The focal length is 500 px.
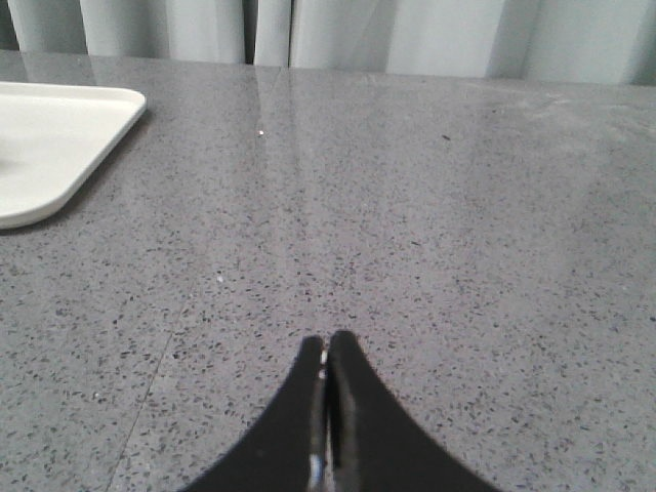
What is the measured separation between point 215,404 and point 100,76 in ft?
1.522

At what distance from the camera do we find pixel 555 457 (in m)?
0.188

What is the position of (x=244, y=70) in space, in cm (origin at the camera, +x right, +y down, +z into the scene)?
(-10.1, -19.1, 58.4)

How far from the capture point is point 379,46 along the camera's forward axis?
0.603 meters

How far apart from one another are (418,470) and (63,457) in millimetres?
164

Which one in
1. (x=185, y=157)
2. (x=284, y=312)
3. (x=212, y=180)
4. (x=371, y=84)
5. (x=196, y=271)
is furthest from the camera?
(x=371, y=84)

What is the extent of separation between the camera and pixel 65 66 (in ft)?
1.859

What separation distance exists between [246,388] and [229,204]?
0.153 m

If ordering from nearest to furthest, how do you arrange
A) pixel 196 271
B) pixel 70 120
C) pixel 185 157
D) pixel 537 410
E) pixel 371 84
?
pixel 537 410
pixel 196 271
pixel 185 157
pixel 70 120
pixel 371 84

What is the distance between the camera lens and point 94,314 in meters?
0.240

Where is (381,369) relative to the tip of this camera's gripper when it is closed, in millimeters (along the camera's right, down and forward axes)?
(21, 27, 101)

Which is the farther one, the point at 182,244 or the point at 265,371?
the point at 182,244

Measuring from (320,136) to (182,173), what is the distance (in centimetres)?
12.6

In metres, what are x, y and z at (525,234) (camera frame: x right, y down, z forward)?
(0.121, -0.001, 0.315)

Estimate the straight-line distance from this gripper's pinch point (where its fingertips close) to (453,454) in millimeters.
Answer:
96

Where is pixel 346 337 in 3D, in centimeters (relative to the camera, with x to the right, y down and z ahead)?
(0.3, 2.3, 11.1)

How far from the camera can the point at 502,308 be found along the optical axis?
25.6 centimetres

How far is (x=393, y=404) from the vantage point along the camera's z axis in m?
0.083

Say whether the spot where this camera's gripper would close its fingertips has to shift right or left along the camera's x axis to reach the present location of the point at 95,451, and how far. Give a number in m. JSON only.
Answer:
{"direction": "left", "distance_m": 0.085}

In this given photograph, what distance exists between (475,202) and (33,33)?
0.559m

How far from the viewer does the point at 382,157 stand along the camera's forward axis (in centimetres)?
40.4

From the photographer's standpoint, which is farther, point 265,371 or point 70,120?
point 70,120

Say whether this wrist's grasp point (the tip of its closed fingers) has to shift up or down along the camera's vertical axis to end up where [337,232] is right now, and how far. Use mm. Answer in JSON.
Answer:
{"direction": "up", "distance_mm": 34}

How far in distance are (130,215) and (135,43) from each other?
1.260 feet

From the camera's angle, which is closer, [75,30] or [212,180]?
[212,180]

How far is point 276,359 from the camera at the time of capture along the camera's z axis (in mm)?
221

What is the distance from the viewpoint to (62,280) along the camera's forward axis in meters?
0.259
